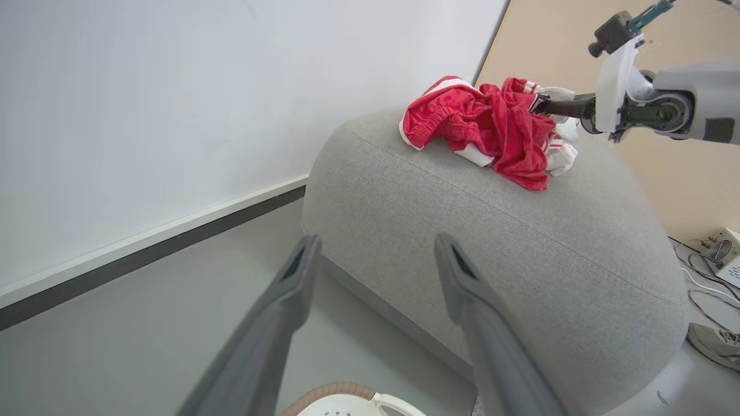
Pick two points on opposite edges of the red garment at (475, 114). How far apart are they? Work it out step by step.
Real size: about 17.7 cm
Endpoints: (422, 95), (545, 141)
Size in pixels = sqrt((545 - 422)^2 + (141 - 95)^2) = 131 px
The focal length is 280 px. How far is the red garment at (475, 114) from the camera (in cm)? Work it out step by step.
Depth = focal length * real size / size in pixels = 280 * 17.7 / 131 = 37.8 cm
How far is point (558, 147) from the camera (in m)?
0.391
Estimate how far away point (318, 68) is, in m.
0.616
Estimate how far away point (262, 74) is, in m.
0.513
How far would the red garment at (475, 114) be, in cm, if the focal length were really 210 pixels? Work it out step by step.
Depth = focal length * real size / size in pixels = 210 * 17.7 / 131 = 28.4 cm
